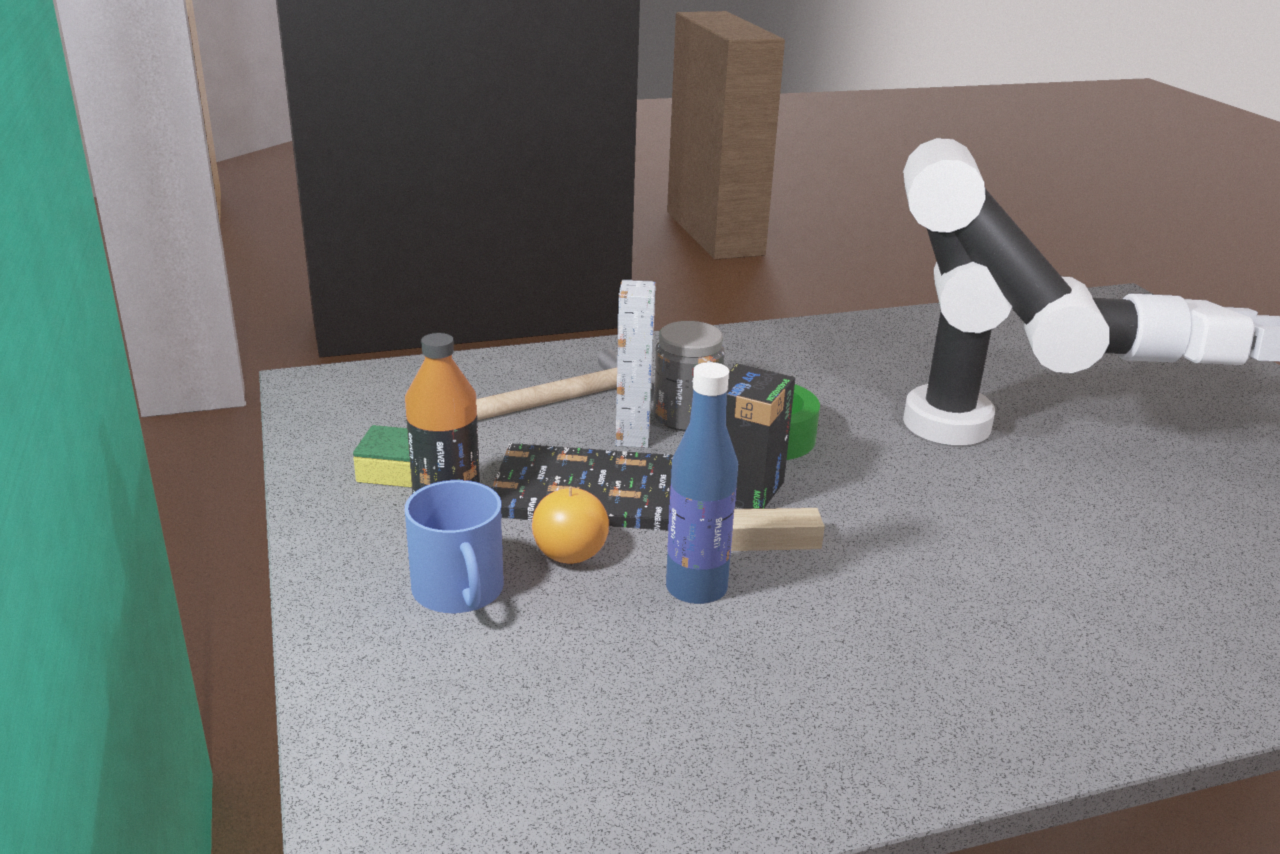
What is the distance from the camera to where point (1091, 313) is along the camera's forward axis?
4.012 ft

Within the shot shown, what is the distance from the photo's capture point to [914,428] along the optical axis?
54.22 inches

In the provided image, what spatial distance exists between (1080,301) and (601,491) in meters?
0.553

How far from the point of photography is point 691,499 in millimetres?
1029

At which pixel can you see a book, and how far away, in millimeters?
(593, 471), 1259 millimeters

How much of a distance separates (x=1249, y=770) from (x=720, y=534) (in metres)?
0.477

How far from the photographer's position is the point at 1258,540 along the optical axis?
3.960 ft

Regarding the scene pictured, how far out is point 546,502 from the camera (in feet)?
3.648

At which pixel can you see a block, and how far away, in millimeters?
[777, 529], 1151 millimeters

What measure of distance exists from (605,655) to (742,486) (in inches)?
11.07

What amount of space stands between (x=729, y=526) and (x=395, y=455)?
0.389 meters

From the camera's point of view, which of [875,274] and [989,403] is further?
[875,274]

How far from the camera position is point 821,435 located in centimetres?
137.5

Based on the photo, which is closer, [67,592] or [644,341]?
[67,592]

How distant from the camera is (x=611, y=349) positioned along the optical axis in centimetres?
156.6

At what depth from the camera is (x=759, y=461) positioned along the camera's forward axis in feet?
3.911

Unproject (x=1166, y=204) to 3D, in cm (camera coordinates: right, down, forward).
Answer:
(205.3, -86.8, 447.6)

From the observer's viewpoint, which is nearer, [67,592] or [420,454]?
[67,592]

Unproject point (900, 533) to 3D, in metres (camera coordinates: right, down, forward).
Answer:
(0.272, 0.111, 1.197)
